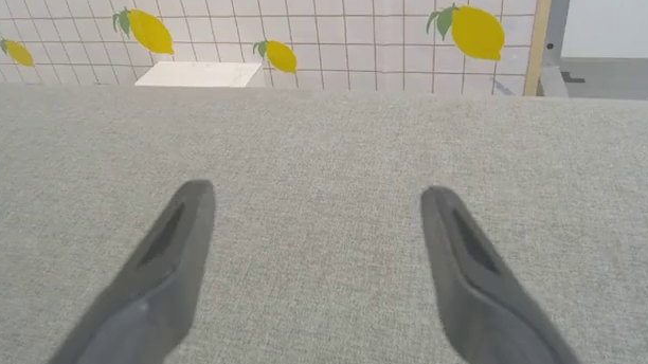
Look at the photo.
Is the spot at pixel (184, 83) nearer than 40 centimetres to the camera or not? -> no
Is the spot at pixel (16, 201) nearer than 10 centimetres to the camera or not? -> no
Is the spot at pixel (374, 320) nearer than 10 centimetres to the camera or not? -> no
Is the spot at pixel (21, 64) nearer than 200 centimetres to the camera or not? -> yes
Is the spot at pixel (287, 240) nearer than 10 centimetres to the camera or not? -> no
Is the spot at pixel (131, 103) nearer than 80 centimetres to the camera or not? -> yes
